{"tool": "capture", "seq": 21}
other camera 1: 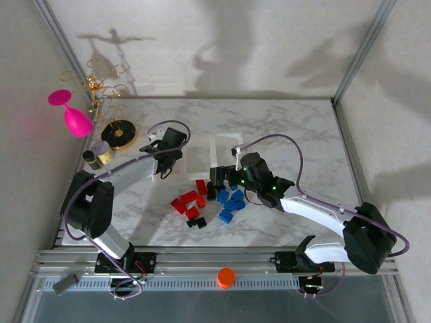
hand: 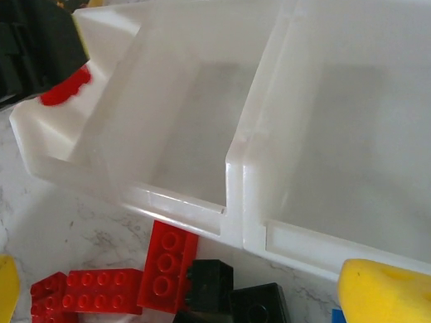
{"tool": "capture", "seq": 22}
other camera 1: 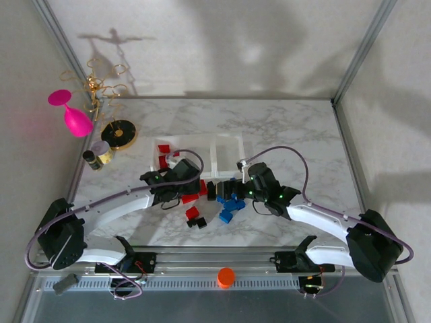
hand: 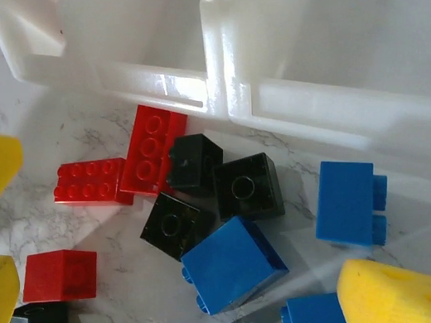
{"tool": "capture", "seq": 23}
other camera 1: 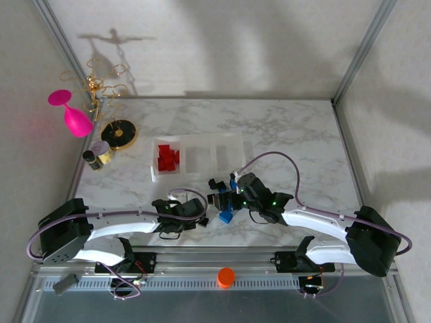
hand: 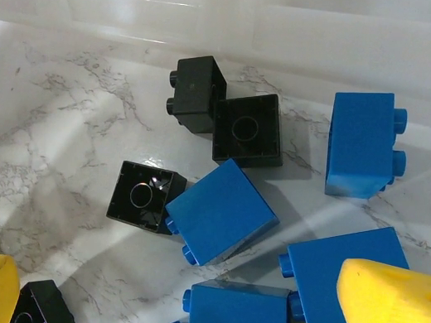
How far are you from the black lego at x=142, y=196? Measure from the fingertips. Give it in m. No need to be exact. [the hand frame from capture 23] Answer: 0.08 m.
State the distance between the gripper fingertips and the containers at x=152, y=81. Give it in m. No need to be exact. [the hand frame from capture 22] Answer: 0.14 m.
